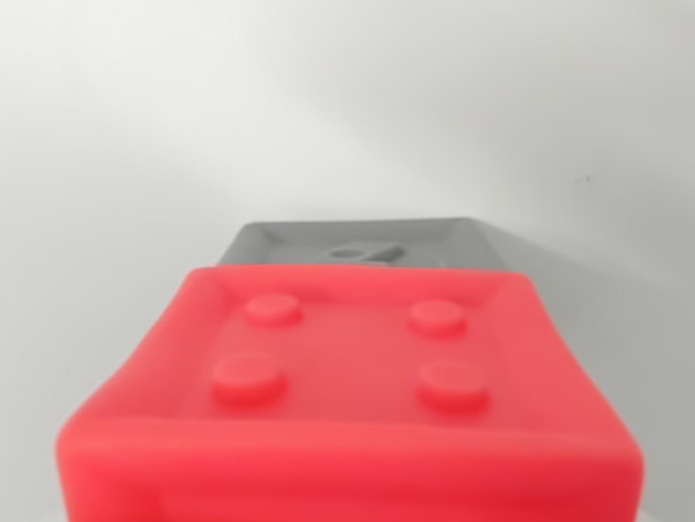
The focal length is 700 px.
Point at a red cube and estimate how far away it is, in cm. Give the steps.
Position in the image: (321, 435)
Opposite edges: (60, 437), (630, 437)
Size in the image = 630 − 60 = 570 px
Real size ≈ 5.4 cm
Distance from the camera = focal length × real size ÷ size in the image = 700 × 5.4 ÷ 570 = 6.6 cm
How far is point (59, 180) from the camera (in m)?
0.160
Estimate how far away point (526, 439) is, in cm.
6.7
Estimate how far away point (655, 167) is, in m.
0.160
